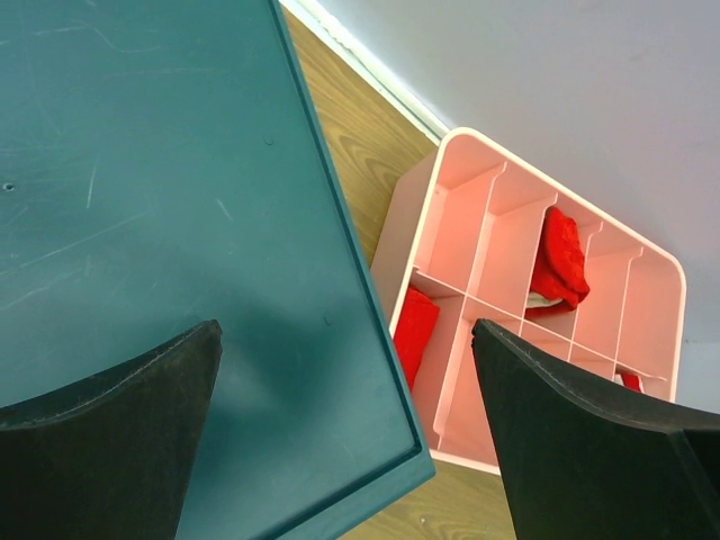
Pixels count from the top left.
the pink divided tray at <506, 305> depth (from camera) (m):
0.374
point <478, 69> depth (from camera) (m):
0.369
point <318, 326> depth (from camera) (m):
0.186
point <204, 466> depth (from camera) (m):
0.160
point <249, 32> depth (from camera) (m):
0.186
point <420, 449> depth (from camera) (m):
0.197
